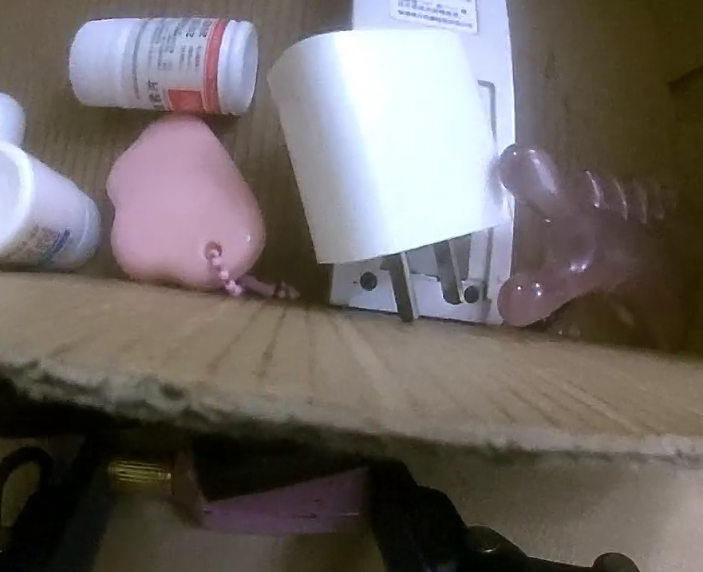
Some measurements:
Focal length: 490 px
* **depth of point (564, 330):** 0.12m
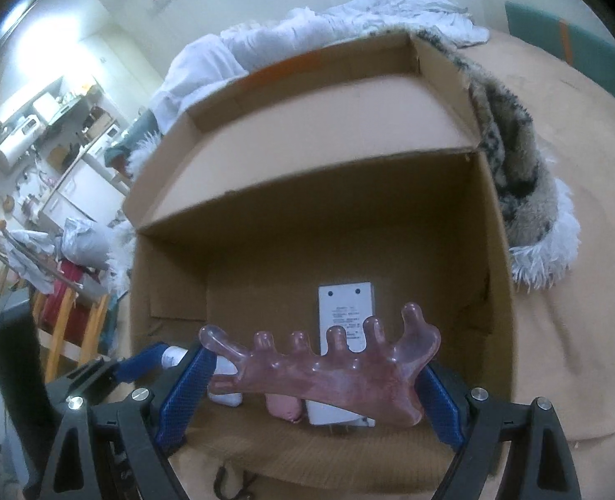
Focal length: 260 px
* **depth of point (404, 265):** 0.21m
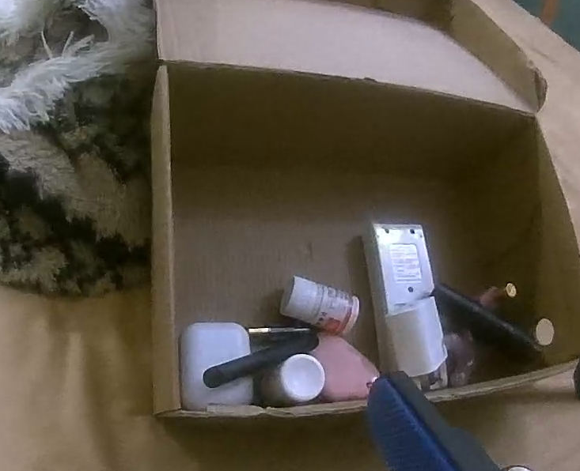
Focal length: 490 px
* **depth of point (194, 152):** 0.33m
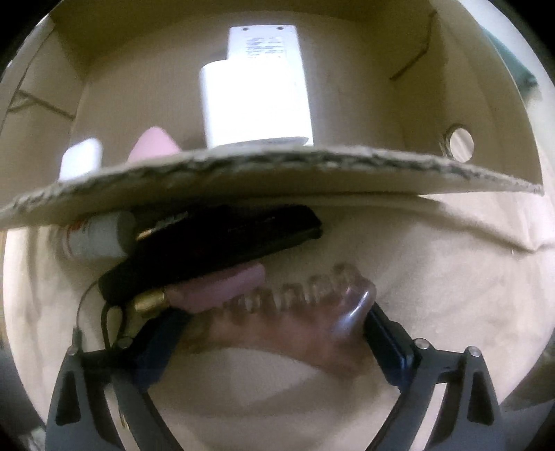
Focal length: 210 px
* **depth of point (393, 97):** 0.11m
